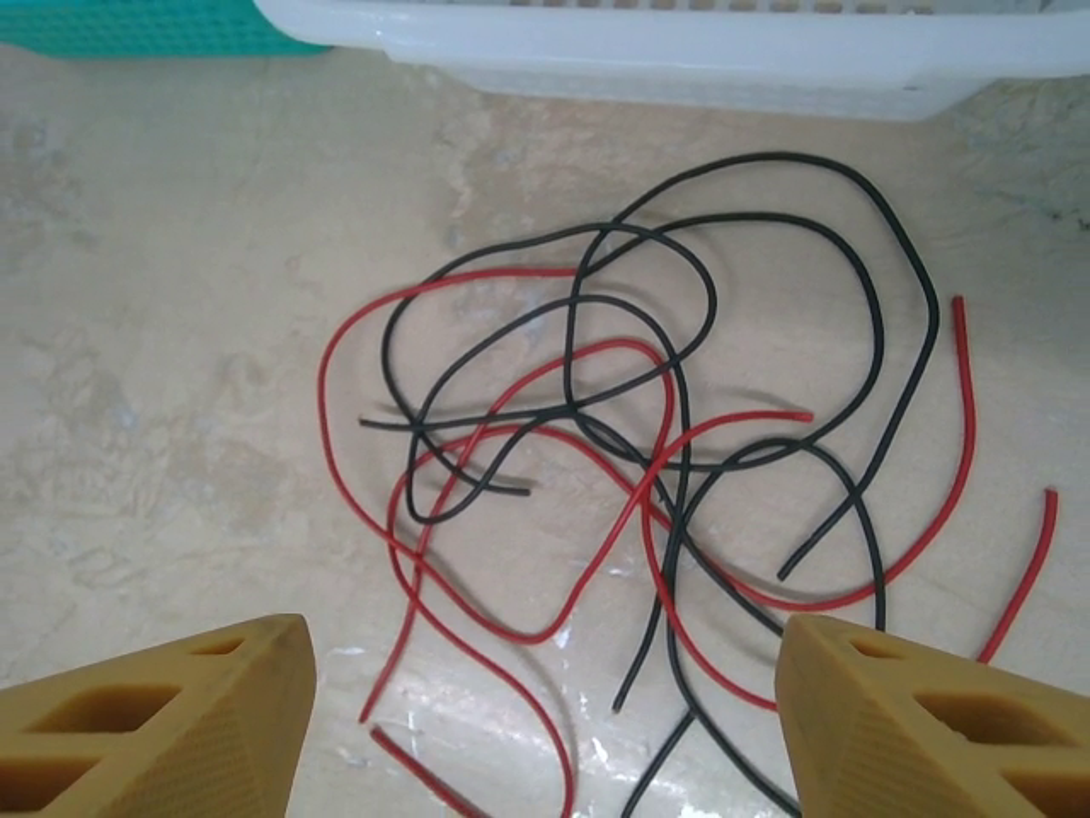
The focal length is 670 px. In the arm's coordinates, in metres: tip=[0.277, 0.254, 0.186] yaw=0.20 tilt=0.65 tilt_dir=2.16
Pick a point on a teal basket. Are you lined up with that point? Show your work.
Teal basket: pixel (46, 26)
Going straight down, the gripper lands at: (671, 547)
Error right in the image ≈ -0.282 m
Error up in the image ≈ 0.240 m
Image right, in the arm's axes = (cos(yaw), sin(yaw)) = (cos(0.20), sin(0.20)) = (0.980, 0.199)
Image up, in the arm's axes = (-sin(yaw), cos(yaw)) = (-0.199, 0.980)
Move = error right × image right + error up × image up = -0.282 × (0.980, 0.199) + 0.240 × (-0.199, 0.980) = (-0.324, 0.179) m
Goal = tip + move = (0.277, 0.254) + (-0.324, 0.179) = (-0.047, 0.433) m
Length of the move = √((-0.324)² + 0.179²) = 0.370 m
Lined up (within 0.02 m)? 0.370 ≥ 0.02, so no
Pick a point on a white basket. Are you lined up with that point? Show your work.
White basket: pixel (830, 58)
Going straight down, the gripper lands at: (671, 547)
Error right in the image ≈ 0.051 m
Error up in the image ≈ 0.122 m
Image right, in the arm's axes = (cos(yaw), sin(yaw)) = (cos(0.20), sin(0.20)) = (0.980, 0.199)
Image up, in the arm's axes = (-sin(yaw), cos(yaw)) = (-0.199, 0.980)
Move = error right × image right + error up × image up = 0.051 × (0.980, 0.199) + 0.122 × (-0.199, 0.980) = (0.026, 0.130) m
Goal = tip + move = (0.277, 0.254) + (0.026, 0.130) = (0.303, 0.384) m
Length of the move = √(0.026² + 0.130²) = 0.133 m
Lined up (within 0.02 m)? 0.133 ≥ 0.02, so no
